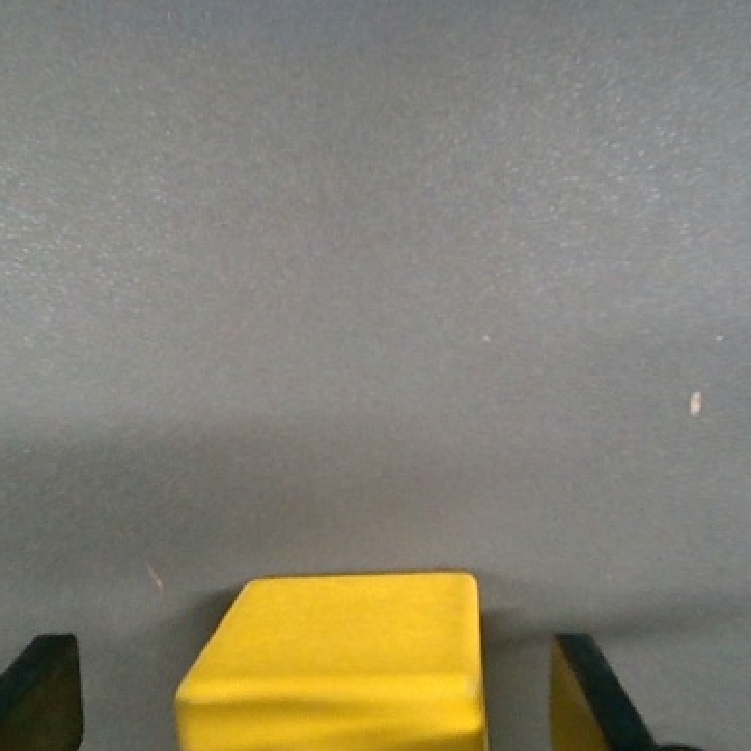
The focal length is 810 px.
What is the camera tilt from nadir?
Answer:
6 deg
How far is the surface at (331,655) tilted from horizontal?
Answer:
89 deg
